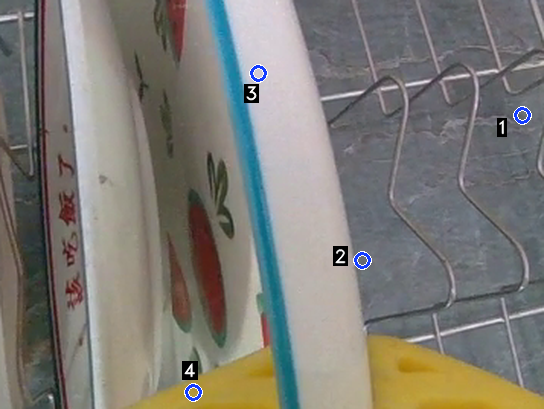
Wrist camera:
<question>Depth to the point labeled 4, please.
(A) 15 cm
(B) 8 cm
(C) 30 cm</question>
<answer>(B) 8 cm</answer>
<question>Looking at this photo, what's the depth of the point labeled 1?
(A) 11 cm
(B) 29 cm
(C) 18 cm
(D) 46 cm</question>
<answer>(B) 29 cm</answer>
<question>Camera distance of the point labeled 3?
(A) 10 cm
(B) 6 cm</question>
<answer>(B) 6 cm</answer>
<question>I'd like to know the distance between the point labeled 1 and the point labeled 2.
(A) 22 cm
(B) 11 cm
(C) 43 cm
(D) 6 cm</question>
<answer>(B) 11 cm</answer>
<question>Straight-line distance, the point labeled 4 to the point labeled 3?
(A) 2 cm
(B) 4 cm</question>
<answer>(B) 4 cm</answer>
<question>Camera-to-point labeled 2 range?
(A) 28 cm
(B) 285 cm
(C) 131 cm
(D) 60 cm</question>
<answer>(A) 28 cm</answer>
